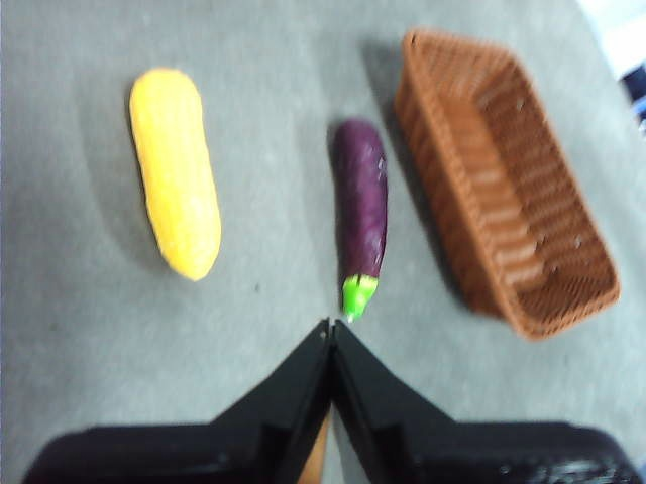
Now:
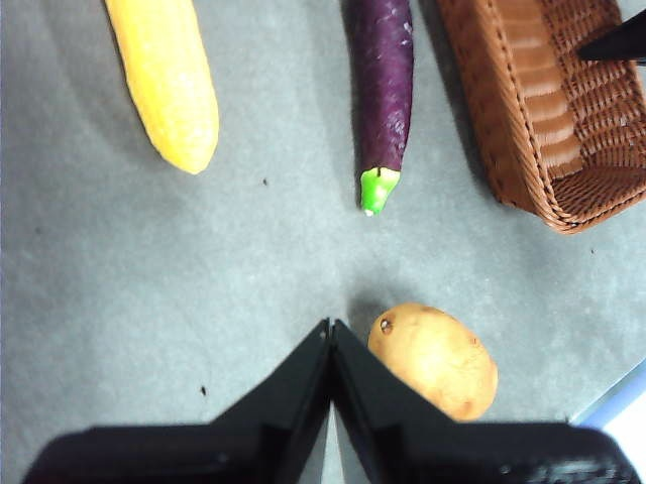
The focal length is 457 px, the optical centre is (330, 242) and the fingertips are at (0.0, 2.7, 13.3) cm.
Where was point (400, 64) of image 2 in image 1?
[375, 193]
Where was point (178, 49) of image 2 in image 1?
[192, 180]
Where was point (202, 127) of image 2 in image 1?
[206, 241]
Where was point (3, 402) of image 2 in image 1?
out of view
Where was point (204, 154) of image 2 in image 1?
[205, 264]
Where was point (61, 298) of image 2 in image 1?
[65, 389]
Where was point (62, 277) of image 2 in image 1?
[69, 369]
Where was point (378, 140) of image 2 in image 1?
[357, 255]
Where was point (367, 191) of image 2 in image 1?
[349, 298]
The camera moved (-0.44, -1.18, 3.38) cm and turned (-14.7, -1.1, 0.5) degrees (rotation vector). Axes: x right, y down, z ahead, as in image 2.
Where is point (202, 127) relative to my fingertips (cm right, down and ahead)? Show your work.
Same point in image 1: (206, 241)
Lens distortion: small
With the camera's turn undone = (206, 241) rotated by (14.7, 1.1, -0.5) degrees = (211, 122)
Shift in x = 211 - 202 = 9 px, too small to triangulate
Depth ≈ 22.7 cm
Right of the camera = (x - centre x) · depth / focal length = (202 - 330) · 22.7 / 457 = -6.4 cm
Down from the camera = (y - centre y) · depth / focal length = (127 - 242) · 22.7 / 457 = -5.7 cm
Offset = (right, down, depth) - fingertips = (-6.4, -5.7, 22.7) - (0.0, 2.7, 13.3) = (-6.4, -8.4, 9.4) cm
Would the fingertips close on that exact spot? no
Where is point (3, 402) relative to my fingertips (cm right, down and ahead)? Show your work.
Same point in image 1: out of view, so can't triangulate
Depth ≈ 19.6 cm
Right of the camera = (x - centre x) · depth / focal length = (3 - 330) · 19.6 / 457 = -14.0 cm
Down from the camera = (y - centre y) · depth / focal length = (402 - 242) · 19.6 / 457 = 6.9 cm
Offset = (right, down, depth) - fingertips = (-14.0, 6.9, 19.6) - (0.0, 2.7, 13.3) = (-14.0, 4.2, 6.3) cm
Would the fingertips close on that exact spot? no
